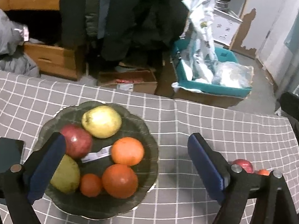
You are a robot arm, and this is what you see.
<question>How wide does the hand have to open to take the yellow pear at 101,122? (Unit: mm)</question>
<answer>Width-wise, the yellow pear at 101,122 comes in at 68 millimetres.</answer>
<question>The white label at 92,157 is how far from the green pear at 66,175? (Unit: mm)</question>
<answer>A straight line from the green pear at 66,175 to the white label at 92,157 would be 88 millimetres long.</answer>
